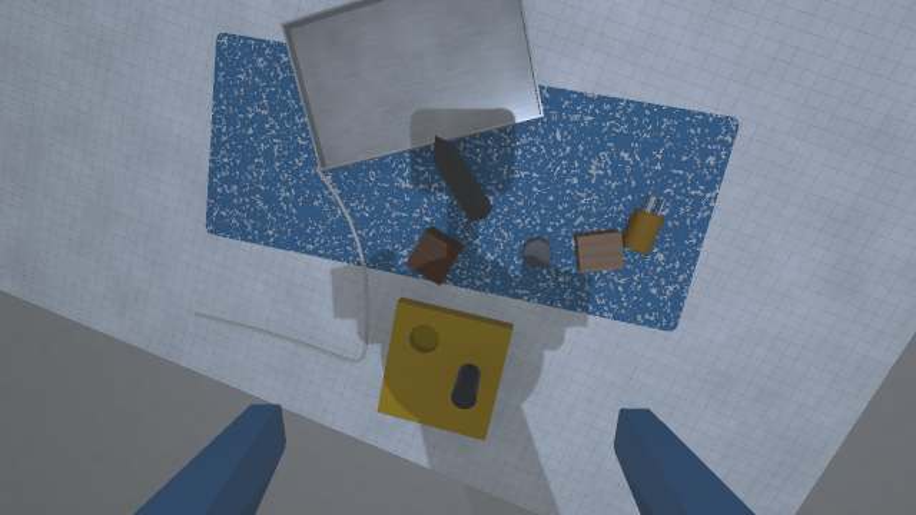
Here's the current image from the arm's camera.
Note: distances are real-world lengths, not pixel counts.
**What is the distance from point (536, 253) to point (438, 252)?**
10.8 centimeters

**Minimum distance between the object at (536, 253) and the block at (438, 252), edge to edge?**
6.9 centimeters

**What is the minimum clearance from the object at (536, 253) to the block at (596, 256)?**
2.8 centimeters

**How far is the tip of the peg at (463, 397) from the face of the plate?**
5.5 centimeters

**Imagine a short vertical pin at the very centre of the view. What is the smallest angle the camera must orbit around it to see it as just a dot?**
13 degrees

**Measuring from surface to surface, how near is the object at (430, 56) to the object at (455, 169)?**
0.6 centimeters

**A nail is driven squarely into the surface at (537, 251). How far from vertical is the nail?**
0 degrees

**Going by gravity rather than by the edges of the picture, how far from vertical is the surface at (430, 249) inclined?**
90 degrees

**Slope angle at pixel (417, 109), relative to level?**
0 degrees

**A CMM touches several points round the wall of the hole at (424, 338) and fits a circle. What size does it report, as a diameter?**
3.7 centimeters

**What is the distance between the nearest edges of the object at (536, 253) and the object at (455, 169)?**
5.5 centimeters

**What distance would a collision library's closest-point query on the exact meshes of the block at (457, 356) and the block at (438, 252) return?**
3.9 centimeters

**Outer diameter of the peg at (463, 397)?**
2.8 centimeters

